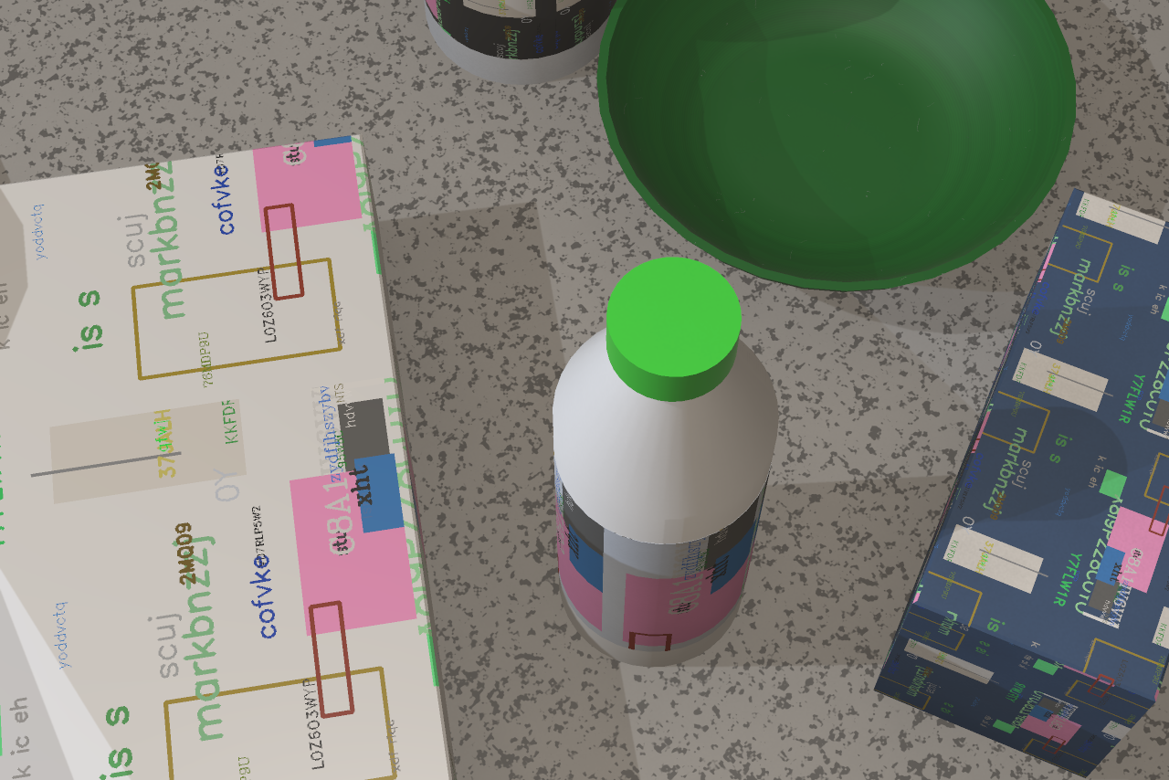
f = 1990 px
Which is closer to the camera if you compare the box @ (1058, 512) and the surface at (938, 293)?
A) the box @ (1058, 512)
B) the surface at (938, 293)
A
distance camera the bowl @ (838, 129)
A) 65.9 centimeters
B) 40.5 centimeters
A
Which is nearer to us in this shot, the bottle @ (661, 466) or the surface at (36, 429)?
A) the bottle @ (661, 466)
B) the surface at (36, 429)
A
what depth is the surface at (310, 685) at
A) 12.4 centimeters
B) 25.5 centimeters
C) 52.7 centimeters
C
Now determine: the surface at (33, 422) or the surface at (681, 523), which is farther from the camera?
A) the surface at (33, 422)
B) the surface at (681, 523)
A
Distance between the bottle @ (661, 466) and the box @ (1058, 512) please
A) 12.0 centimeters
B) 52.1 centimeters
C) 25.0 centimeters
A
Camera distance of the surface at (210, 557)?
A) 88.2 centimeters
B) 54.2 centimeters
B
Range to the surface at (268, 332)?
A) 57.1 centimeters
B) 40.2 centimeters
A
